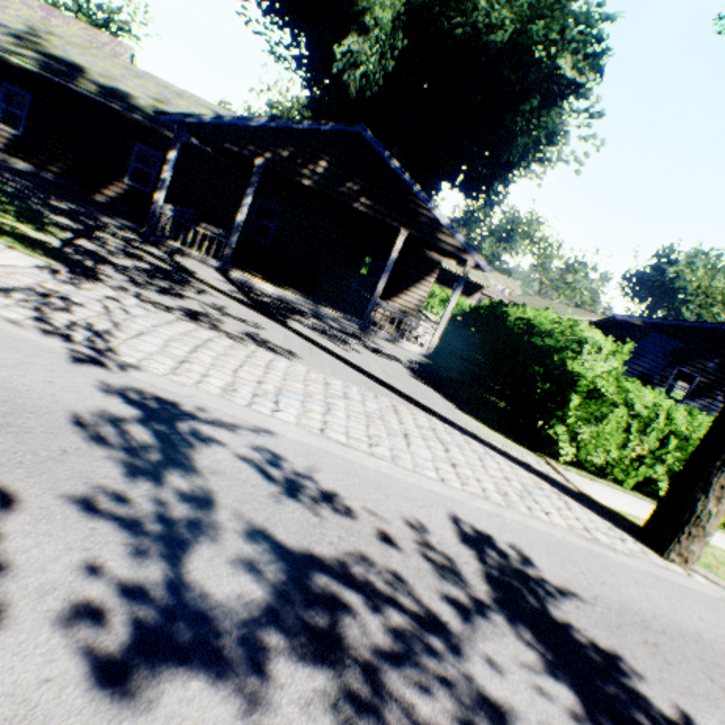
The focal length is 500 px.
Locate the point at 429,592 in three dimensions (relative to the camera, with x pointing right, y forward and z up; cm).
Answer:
(59, 428, -201)

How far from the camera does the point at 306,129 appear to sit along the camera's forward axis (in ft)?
51.8

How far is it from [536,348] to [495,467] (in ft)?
18.3

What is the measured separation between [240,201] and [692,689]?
20.7m

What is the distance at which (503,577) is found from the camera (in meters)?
5.04

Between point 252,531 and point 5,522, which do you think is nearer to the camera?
point 5,522

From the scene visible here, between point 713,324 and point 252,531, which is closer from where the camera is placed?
point 252,531

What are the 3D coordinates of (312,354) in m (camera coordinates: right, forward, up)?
(-1.06, 10.91, 0.15)

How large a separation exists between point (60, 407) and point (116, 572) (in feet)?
7.14

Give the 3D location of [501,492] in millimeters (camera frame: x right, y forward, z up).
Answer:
(2107, 7403, -1966)

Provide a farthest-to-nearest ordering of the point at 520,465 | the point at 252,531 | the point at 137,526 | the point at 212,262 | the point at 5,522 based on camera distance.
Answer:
the point at 212,262 → the point at 520,465 → the point at 252,531 → the point at 137,526 → the point at 5,522

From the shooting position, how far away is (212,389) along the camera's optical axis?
6.61 m

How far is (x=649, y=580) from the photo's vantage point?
21.5ft

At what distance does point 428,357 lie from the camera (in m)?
17.7

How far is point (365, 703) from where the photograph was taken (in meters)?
2.96

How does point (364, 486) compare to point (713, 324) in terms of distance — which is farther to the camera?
point (713, 324)

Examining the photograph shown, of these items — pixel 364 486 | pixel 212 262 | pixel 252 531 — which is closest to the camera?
pixel 252 531

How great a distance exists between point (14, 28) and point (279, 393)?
2315cm

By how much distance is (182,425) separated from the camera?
536 cm

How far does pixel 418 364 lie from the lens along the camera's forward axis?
15616mm

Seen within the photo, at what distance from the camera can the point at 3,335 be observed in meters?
5.66

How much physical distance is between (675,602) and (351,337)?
10581 mm

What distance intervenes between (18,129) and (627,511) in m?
29.2
